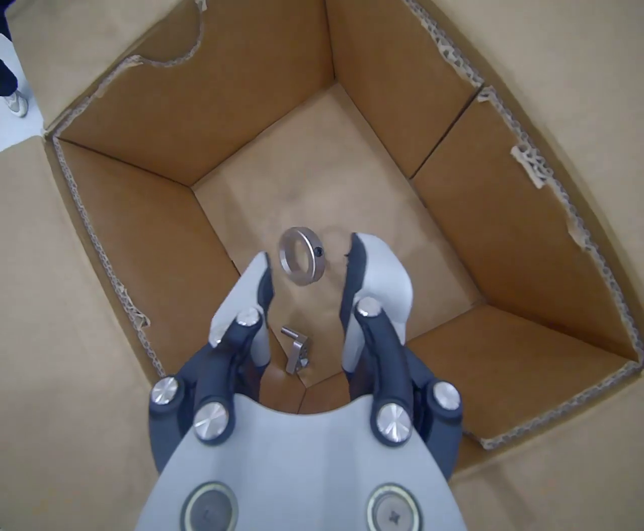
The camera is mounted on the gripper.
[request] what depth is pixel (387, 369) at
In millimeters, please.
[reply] About 69 millimeters.
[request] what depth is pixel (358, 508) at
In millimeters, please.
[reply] About 44 millimeters.
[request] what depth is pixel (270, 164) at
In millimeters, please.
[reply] About 282 millimeters.
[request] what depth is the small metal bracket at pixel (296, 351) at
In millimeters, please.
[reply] About 261 millimeters.
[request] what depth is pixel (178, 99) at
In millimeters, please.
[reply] About 188 millimeters.
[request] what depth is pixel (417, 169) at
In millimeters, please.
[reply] About 219 millimeters.
